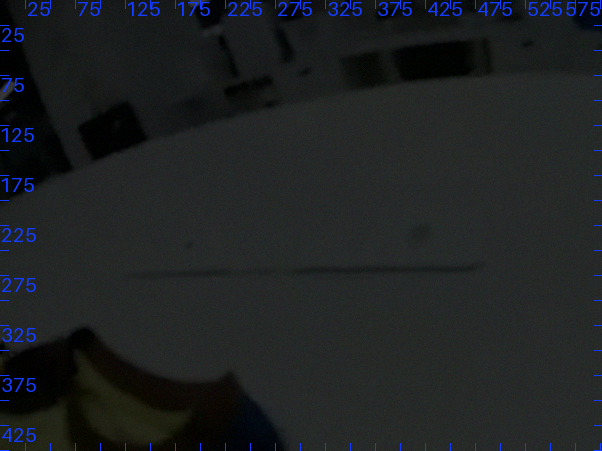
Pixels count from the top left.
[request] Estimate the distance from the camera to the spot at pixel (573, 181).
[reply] 261 mm.
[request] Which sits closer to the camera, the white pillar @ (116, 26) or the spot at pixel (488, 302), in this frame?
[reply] The spot at pixel (488, 302).
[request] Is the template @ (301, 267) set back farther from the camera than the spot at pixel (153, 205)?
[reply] No.
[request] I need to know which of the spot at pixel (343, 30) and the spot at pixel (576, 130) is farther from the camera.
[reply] The spot at pixel (343, 30).
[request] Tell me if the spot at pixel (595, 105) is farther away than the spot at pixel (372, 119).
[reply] No.
